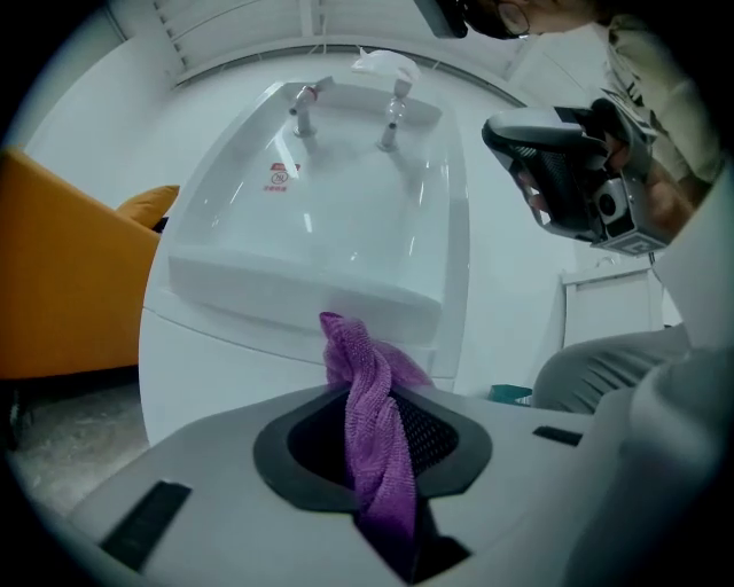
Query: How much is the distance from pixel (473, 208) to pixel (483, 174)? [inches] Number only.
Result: 10.5
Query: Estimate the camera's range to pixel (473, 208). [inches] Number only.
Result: 21.5
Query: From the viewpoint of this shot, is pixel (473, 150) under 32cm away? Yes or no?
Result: No
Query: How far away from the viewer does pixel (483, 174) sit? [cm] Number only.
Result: 60.6
